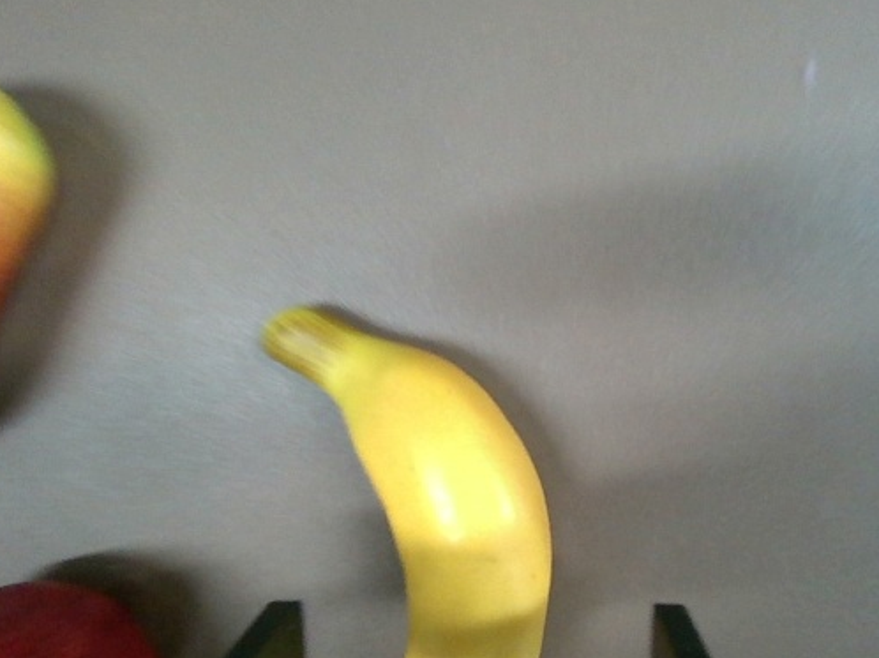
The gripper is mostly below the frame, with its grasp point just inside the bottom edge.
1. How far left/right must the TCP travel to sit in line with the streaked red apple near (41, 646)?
Left by 102 mm
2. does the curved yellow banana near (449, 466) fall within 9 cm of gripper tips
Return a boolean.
True
